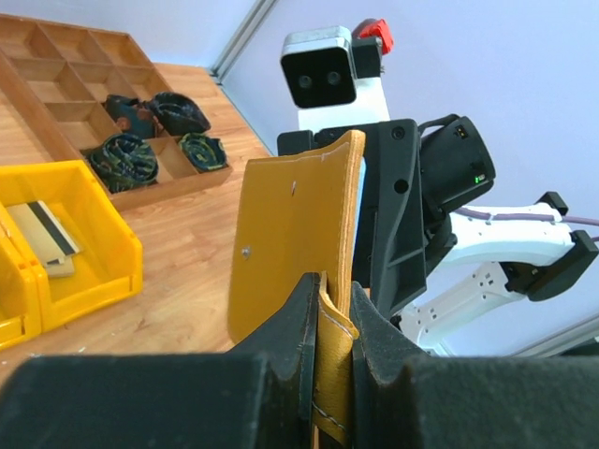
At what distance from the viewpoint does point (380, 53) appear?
0.238 meters

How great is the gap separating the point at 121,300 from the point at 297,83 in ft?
1.374

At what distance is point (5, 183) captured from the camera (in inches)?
19.00

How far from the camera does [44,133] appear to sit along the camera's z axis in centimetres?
60.6

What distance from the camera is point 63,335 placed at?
48.2 cm

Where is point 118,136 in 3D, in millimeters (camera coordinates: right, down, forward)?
(-258, -127, 605)

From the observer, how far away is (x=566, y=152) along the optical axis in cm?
73.8

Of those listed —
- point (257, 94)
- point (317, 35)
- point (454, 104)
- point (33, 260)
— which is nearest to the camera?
point (317, 35)

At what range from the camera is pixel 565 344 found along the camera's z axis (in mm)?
821

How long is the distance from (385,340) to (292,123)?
1.003m

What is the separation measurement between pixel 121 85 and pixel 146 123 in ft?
0.435

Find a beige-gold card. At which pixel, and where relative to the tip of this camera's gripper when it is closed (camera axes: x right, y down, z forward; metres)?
(46, 237), offset (-0.321, -0.004, 0.372)

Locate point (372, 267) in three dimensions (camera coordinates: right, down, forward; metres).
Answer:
(0.035, 0.020, 0.191)

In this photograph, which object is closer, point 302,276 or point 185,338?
point 302,276

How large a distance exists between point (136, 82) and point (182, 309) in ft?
1.534

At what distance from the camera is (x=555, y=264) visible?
0.469 m

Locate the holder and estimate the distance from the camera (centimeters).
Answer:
[294, 235], 16.0 centimeters

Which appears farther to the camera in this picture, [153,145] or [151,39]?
[151,39]

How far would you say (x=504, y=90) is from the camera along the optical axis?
0.769 meters
